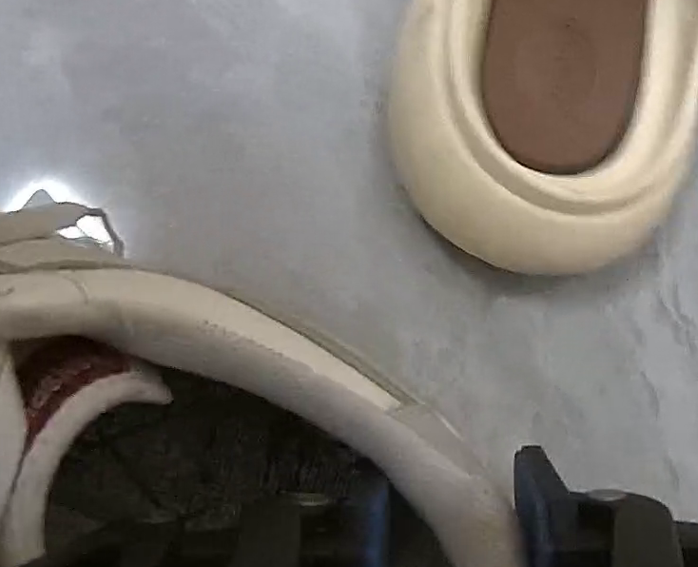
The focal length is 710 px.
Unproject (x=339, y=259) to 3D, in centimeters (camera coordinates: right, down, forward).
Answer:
(-0.3, -0.8, 22.0)

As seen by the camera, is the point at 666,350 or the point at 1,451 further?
the point at 666,350

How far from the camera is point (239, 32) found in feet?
0.757

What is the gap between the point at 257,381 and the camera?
11.4 cm

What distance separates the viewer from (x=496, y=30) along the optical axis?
194 millimetres

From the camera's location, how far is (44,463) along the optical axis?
0.348 feet

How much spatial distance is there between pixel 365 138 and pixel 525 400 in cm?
9.9

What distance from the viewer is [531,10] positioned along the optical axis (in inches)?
7.69

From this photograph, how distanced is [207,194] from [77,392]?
4.70 inches

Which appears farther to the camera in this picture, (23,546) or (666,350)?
(666,350)

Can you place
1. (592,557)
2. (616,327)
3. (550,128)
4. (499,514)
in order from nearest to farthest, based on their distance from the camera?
(592,557) < (499,514) < (550,128) < (616,327)

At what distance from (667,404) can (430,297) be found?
0.299ft

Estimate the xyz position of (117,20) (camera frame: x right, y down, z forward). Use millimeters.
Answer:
(-84, -92, 228)

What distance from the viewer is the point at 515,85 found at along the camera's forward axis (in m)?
0.193

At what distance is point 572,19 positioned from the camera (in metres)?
0.196

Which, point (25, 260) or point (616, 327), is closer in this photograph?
point (25, 260)

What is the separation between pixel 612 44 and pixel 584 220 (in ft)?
0.185

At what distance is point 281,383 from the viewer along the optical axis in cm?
11.4

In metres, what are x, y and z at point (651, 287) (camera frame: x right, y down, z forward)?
(0.104, 0.001, 0.229)

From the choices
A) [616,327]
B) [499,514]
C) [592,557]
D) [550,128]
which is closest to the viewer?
[592,557]

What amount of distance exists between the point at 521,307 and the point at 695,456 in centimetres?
8.3

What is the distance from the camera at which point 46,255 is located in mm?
118

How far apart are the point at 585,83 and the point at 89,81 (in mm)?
161
